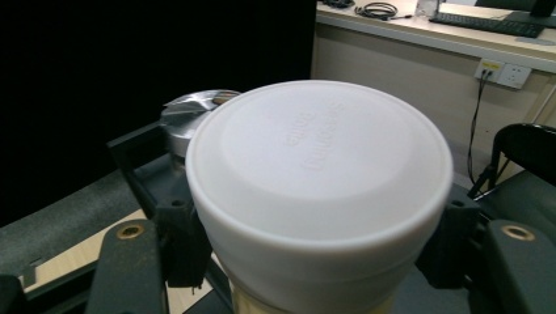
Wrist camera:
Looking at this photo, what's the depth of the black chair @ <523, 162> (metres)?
0.741
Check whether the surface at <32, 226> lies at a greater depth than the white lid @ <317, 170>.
Yes.
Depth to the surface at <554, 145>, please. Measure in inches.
24.7
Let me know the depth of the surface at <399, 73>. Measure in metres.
1.470
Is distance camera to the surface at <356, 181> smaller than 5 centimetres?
No.
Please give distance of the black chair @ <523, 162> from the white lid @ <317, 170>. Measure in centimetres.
92.7
